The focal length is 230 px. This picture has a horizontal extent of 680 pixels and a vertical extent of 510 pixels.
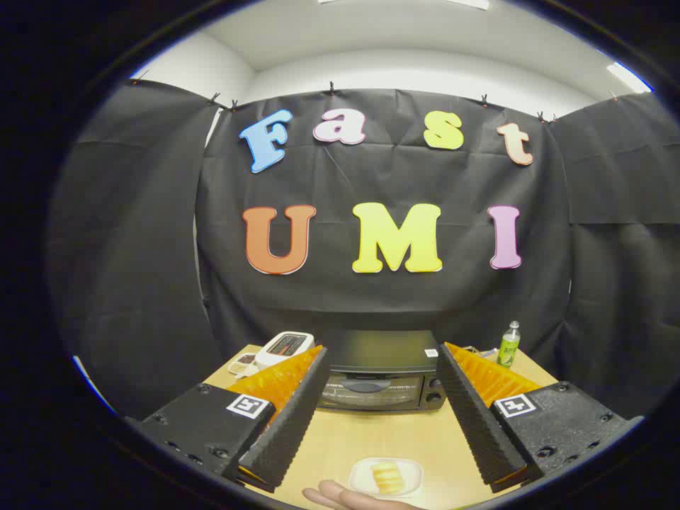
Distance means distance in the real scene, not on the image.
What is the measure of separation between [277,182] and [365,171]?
1.253 ft

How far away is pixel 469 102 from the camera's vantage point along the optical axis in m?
0.797

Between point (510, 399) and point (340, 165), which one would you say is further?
point (340, 165)

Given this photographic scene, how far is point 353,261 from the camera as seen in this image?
34.29 inches

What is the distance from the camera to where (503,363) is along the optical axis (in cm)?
51.4

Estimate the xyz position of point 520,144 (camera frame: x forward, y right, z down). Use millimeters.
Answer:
(732, 854, -659)

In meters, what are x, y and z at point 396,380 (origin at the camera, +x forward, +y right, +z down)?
(0.408, 0.106, 0.311)

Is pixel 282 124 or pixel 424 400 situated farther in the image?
pixel 282 124

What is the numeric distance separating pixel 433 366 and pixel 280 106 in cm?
139.0

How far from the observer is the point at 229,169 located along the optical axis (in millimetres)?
922

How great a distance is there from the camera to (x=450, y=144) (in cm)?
82.1

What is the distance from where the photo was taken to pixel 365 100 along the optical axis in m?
0.882

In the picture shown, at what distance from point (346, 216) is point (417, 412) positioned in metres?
0.807

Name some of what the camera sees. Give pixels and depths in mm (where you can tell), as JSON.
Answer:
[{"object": "toaster oven", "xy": [380, 372], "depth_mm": 417}, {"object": "plate", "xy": [360, 476]}]

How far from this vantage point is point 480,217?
795 millimetres

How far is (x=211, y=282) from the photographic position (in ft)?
3.065

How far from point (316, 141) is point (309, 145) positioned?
0.039m
